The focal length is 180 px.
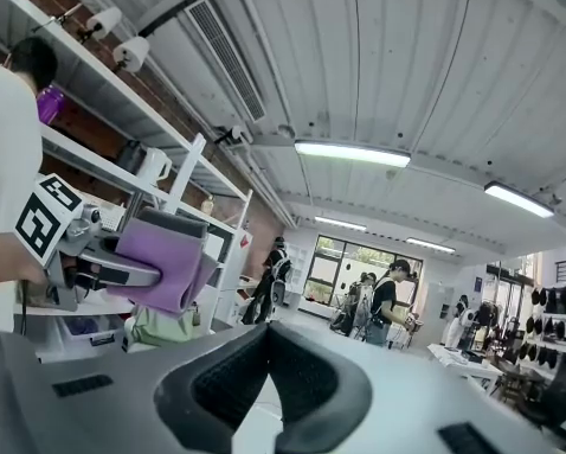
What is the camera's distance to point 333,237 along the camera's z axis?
16.474ft

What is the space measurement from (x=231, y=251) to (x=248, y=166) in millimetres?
1398

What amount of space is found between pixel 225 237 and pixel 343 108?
6.373ft

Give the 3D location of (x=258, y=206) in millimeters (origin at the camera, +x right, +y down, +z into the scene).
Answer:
(-511, -427, 3743)

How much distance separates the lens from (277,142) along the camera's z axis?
7.525 ft

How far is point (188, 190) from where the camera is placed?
1997 millimetres

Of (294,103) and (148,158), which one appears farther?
(294,103)

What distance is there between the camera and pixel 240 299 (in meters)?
2.57

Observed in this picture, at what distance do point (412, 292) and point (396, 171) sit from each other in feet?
13.40

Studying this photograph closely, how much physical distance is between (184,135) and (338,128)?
70.04 inches

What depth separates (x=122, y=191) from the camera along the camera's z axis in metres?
1.25

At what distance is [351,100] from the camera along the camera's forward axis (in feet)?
4.96

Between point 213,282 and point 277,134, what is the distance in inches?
83.17

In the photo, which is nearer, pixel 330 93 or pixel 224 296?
pixel 330 93

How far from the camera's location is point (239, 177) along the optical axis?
2997 millimetres

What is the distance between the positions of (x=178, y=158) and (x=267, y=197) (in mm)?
2285

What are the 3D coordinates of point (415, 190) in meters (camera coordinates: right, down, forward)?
(2.078, -0.590, 2.474)

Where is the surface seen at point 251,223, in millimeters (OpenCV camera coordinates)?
(-637, -73, 3594)

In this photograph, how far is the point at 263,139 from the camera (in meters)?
2.38

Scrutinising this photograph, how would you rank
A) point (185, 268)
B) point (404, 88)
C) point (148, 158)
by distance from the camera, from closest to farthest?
point (185, 268), point (148, 158), point (404, 88)

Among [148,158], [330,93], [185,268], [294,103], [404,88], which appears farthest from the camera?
[294,103]

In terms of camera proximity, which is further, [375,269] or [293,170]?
[375,269]

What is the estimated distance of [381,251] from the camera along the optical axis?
4.71 metres
